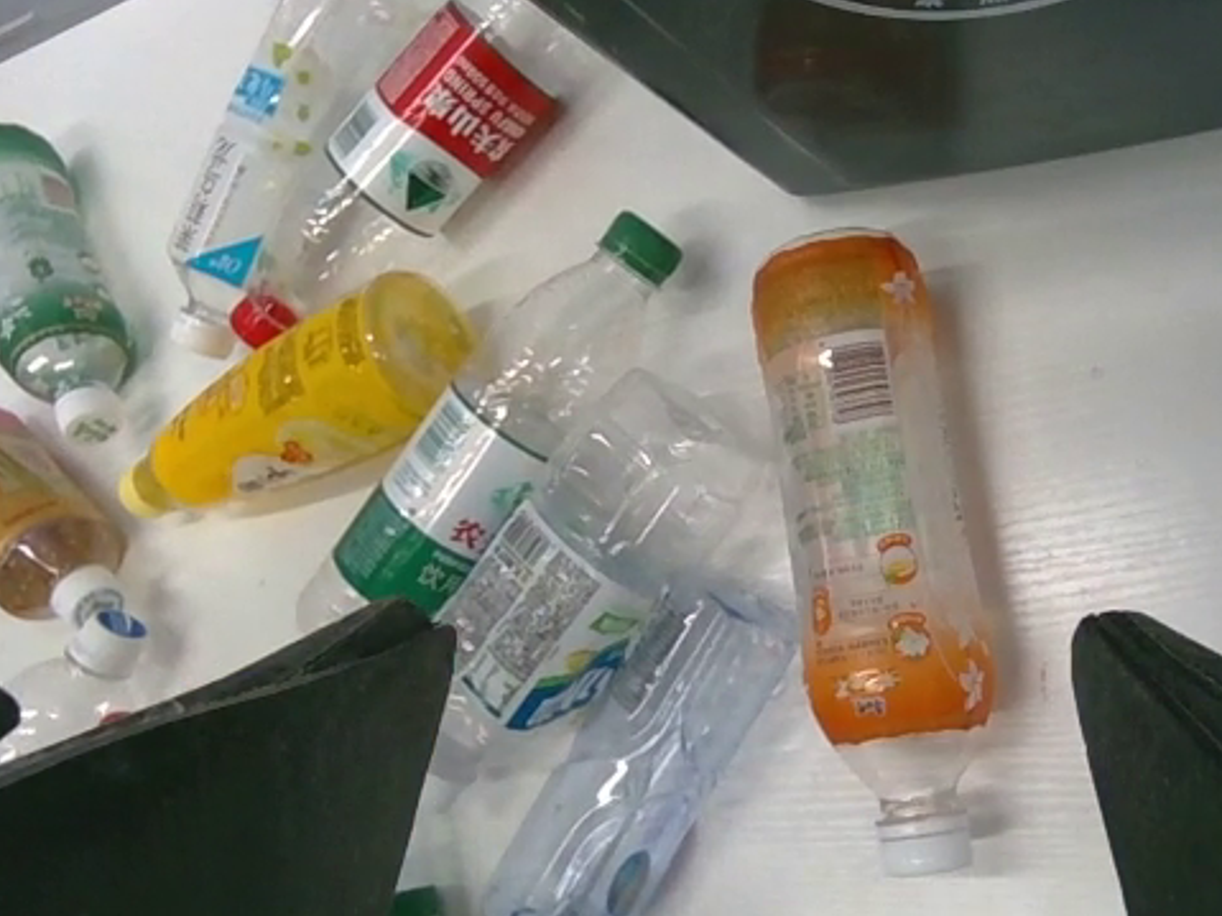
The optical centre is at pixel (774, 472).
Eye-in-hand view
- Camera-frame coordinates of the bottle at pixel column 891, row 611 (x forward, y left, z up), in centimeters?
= (35.7, -3.8, -4.5)
